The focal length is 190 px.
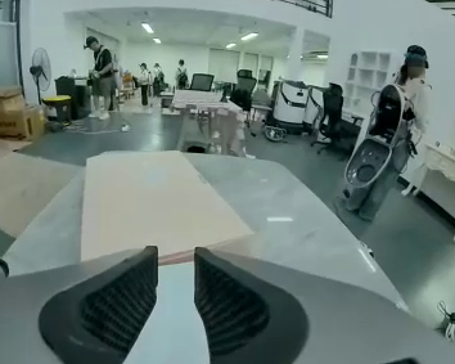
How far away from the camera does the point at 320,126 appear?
315.4cm

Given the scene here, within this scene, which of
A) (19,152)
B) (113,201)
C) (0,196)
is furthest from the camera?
(19,152)

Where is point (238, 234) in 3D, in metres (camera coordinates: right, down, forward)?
(0.017, 0.079, 0.296)

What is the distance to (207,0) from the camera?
9.643ft

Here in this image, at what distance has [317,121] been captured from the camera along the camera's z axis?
3.929 meters

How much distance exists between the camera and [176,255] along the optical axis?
0.237 meters

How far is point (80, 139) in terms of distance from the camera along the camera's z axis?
216.5cm

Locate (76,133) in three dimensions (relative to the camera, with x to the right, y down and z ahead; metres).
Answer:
(-2.322, -0.722, 2.342)

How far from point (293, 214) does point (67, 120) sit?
3751mm

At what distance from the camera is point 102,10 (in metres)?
2.596

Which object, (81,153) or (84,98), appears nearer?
(81,153)

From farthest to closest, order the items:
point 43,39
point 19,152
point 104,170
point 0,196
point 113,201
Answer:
point 43,39, point 19,152, point 0,196, point 104,170, point 113,201

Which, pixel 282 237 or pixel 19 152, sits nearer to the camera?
pixel 282 237

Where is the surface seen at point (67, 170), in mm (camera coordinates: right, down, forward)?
(-1591, -73, 1520)

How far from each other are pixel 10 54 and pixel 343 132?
19.178 feet

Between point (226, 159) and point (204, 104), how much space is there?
1013mm

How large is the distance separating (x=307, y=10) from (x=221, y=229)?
5282mm

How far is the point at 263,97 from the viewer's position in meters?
3.994

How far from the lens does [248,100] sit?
3607 mm

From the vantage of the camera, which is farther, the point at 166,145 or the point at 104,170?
the point at 166,145

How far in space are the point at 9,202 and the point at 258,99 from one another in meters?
4.328

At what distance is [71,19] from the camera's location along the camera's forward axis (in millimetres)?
2533

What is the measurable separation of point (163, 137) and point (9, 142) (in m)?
2.393
